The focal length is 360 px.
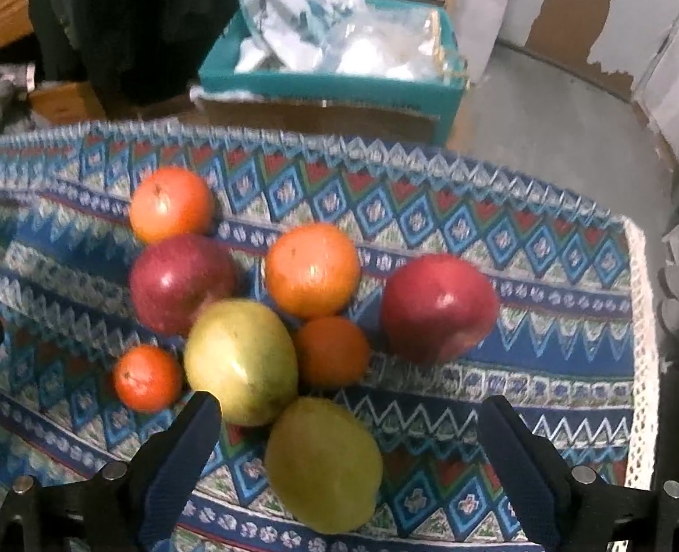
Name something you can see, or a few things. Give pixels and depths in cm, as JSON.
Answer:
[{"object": "lemon-like yellow fruit", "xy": [326, 466], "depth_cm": 15.8}, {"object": "yellow-green fruit", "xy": [241, 355], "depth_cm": 18.0}]

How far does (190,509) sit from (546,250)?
0.33m

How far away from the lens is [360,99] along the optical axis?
421 millimetres

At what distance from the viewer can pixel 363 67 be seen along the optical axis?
0.42 m

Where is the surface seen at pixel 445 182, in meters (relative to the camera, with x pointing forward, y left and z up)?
(0.283, -0.087, 0.079)

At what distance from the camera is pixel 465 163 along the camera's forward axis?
28.7cm

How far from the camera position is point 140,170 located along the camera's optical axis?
0.29 m

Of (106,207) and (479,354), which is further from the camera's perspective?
(106,207)

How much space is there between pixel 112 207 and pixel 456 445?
34.6 cm

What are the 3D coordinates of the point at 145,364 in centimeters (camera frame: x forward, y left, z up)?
(19.3, 12.0, -5.2)

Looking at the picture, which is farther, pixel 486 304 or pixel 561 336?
pixel 561 336

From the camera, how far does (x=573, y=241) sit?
264 millimetres

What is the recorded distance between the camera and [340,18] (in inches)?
17.25

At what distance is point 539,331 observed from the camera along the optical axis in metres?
0.24

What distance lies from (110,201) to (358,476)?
1.004 ft

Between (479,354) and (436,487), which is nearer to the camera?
(436,487)

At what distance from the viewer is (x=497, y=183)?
28.2 centimetres

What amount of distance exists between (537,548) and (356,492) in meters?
0.15
